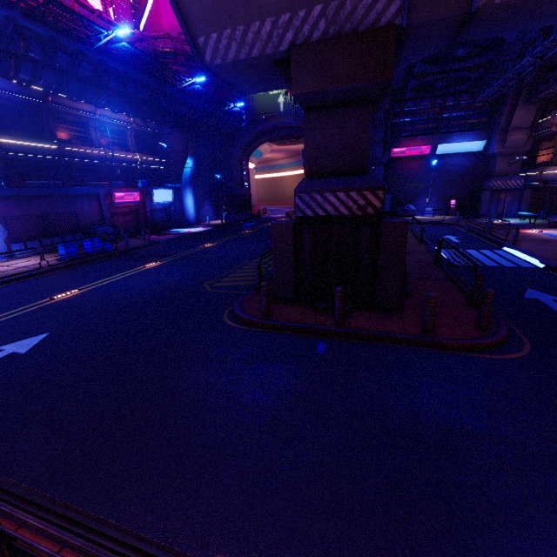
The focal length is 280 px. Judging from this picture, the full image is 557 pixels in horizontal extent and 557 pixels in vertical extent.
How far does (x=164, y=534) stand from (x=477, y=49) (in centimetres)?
2674

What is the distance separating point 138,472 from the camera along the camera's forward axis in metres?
4.06

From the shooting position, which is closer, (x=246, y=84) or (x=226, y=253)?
(x=246, y=84)

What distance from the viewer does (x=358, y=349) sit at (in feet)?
22.6

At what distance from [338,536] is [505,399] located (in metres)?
4.04

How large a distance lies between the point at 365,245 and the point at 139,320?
7.52m

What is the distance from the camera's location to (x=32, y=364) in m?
6.90

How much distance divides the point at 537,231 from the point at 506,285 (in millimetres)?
14548

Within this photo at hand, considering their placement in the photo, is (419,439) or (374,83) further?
(374,83)

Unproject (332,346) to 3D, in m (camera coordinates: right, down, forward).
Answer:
(1.36, 1.73, 7.07)

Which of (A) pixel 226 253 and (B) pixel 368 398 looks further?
(A) pixel 226 253

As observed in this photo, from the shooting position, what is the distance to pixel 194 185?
115ft

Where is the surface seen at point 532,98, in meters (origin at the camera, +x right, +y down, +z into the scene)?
(21.28, -15.07, 23.36)

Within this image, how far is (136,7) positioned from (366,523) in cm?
5138

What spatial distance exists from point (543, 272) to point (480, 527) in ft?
42.4

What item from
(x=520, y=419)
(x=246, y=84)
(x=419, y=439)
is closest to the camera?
(x=419, y=439)

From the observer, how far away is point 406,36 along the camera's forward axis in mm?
7430

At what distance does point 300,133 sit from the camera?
37.2 meters

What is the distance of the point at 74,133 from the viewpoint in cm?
2891

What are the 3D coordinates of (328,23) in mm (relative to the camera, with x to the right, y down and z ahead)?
(1277, -6517, 7105)

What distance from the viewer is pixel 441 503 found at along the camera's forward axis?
137 inches

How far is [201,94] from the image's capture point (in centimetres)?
2556

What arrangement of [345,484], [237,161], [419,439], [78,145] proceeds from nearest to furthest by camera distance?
[345,484], [419,439], [78,145], [237,161]
